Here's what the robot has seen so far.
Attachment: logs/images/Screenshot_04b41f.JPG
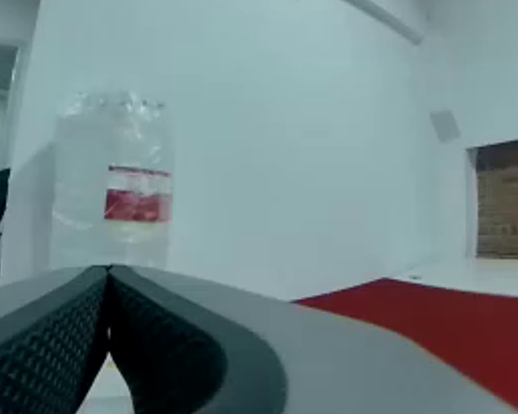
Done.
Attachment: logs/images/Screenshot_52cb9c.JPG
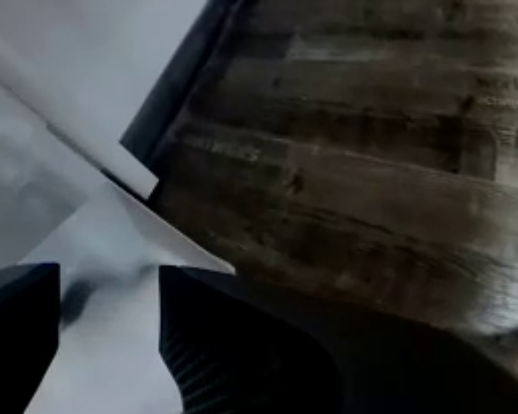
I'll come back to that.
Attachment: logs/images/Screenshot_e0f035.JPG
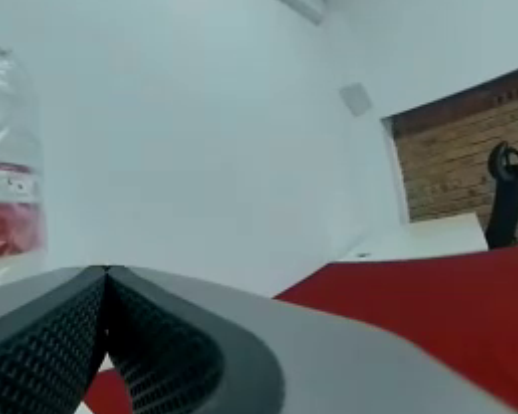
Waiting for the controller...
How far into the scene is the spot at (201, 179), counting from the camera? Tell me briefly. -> About 80.6 cm from the camera.
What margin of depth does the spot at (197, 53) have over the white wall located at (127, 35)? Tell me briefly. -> Roughly 21.0 cm farther from the camera.
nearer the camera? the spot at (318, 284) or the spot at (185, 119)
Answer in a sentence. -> The nearer one is the spot at (185, 119).
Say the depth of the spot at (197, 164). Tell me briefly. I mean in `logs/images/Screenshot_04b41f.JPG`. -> Roughly 86.7 cm.
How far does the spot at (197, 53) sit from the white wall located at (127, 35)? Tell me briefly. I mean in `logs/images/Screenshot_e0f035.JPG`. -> About 25.6 cm.
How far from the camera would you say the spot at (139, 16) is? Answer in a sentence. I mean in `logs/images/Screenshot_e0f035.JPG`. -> Its depth is about 65.3 cm.
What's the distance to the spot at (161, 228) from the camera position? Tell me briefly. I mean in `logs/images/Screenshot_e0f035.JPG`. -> Maybe 69.2 cm.
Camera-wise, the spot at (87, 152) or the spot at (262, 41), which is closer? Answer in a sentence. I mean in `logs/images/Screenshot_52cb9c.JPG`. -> The closer one is the spot at (87, 152).
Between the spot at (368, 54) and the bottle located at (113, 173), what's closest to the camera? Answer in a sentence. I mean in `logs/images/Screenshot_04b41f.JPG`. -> The bottle located at (113, 173) is closer to the camera.
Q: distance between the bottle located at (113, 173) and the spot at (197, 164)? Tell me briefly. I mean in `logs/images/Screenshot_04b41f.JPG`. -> About 40.5 cm.
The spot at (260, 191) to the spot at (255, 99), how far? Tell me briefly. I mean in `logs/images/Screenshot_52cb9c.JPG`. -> ~19.5 cm
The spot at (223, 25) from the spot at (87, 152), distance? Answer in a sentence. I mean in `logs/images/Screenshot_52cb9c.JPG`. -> The distance is about 50.2 cm.
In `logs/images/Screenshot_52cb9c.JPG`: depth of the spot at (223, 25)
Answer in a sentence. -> It's about 69.5 cm away.
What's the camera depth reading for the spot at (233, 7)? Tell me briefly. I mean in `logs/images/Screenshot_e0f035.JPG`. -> 103.6 cm, roughly.
